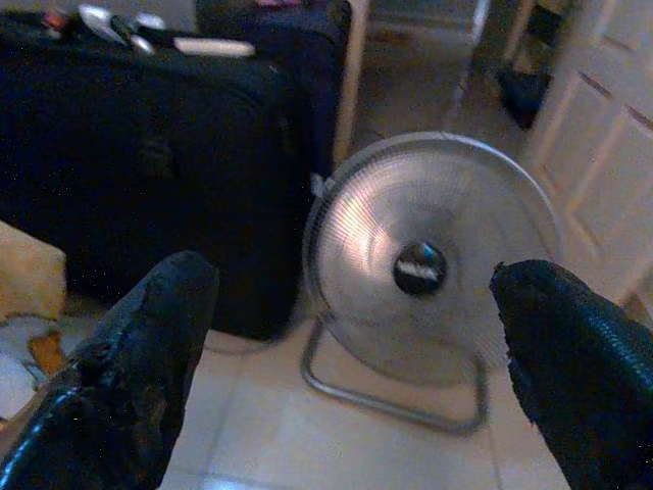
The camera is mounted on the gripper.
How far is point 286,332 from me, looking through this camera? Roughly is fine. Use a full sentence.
In this image, the depth of point 286,332 is roughly 0.99 meters.
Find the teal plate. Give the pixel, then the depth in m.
I can't see the teal plate here.
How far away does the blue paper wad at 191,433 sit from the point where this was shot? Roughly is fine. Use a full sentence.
I can't spot any blue paper wad.
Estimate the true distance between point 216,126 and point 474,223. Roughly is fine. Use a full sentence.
The segment joining point 216,126 and point 474,223 has a length of 0.45 meters.
